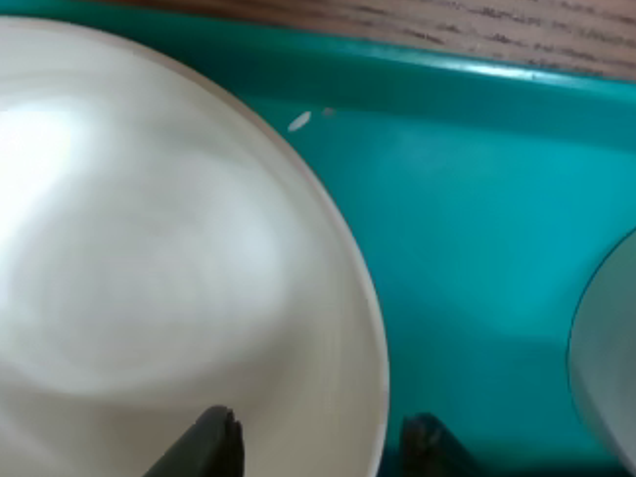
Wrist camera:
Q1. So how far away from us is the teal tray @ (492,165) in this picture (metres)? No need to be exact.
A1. 0.14

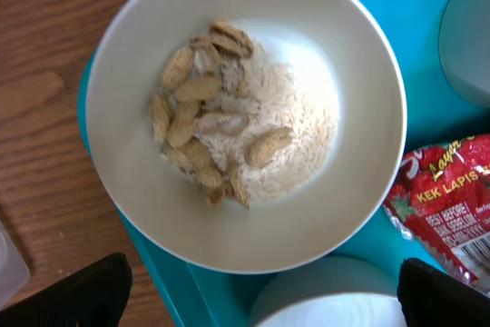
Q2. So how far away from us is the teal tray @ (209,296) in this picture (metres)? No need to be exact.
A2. 0.19

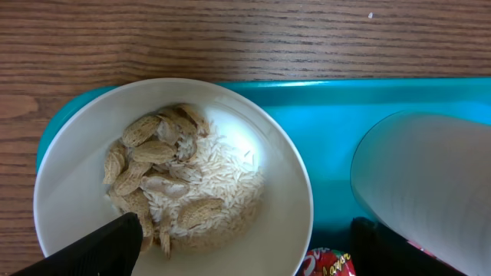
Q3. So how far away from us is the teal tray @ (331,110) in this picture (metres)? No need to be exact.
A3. 0.15

